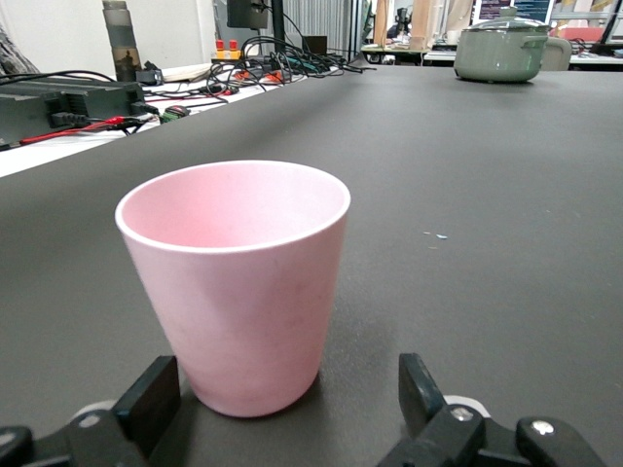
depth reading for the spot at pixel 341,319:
19 centimeters
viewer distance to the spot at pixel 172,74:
122 centimeters
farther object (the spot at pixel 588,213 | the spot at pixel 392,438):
The spot at pixel 588,213
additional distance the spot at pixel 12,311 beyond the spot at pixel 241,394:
6 centimeters
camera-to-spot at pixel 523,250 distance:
25 centimeters
